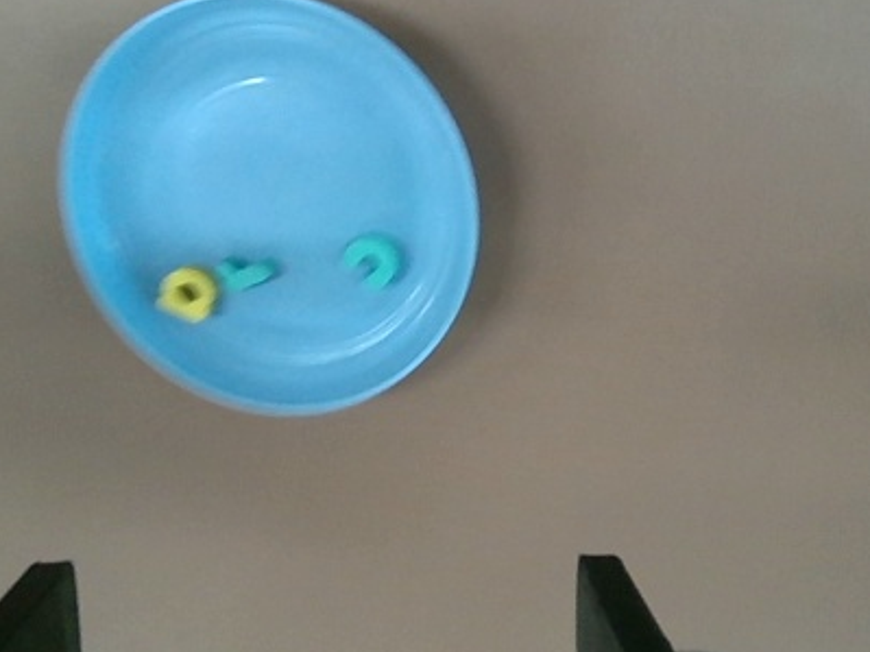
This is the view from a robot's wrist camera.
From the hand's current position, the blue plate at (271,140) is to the left.
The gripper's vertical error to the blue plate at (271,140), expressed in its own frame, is 0.10 metres up.
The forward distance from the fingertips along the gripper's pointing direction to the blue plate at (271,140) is 0.23 metres.
